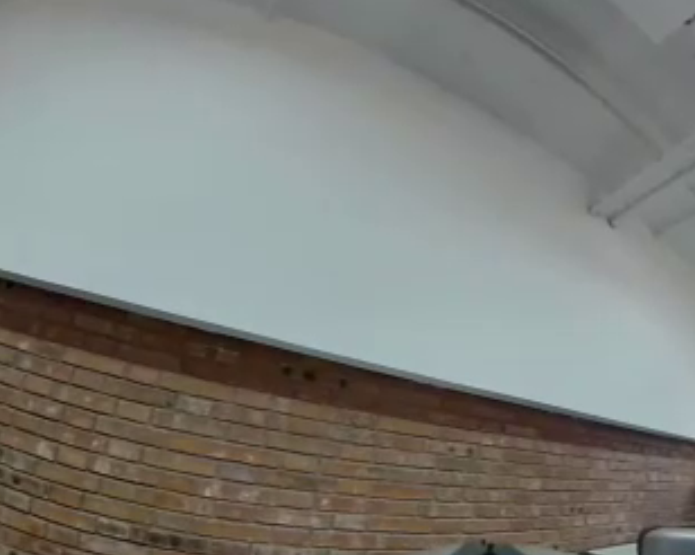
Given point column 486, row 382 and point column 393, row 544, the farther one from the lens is point column 486, row 382.
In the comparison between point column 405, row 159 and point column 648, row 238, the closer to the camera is point column 405, row 159.
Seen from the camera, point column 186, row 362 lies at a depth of 114 cm.
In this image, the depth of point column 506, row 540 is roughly 98 cm.
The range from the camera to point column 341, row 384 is 120 cm.
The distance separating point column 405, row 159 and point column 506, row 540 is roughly 173 cm.
